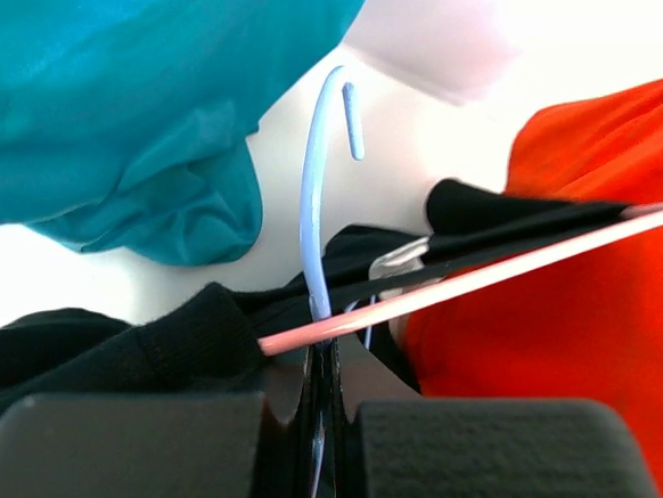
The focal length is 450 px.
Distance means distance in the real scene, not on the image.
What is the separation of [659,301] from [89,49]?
347mm

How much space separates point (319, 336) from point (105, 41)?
21.1 centimetres

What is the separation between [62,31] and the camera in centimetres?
20.4

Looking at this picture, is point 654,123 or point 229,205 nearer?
point 654,123

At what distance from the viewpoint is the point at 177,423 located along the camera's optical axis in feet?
0.106

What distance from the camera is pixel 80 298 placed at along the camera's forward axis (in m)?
0.497

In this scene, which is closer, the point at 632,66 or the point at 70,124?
the point at 70,124

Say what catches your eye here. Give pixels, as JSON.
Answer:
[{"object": "pale blue hanger", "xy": [313, 221]}]

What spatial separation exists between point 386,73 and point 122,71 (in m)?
0.457

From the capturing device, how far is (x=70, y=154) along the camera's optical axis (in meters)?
0.336

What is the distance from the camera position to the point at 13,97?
212 mm

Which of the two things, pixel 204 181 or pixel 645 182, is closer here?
pixel 645 182

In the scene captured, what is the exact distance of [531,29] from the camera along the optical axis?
509 millimetres

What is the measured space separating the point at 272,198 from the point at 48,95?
0.357 m

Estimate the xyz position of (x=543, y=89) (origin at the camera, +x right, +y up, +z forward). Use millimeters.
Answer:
(283, 212, 596)

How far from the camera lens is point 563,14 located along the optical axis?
0.477 metres

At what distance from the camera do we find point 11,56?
194 millimetres

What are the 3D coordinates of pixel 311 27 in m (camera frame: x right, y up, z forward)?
(-0.019, 0.214, 0.434)
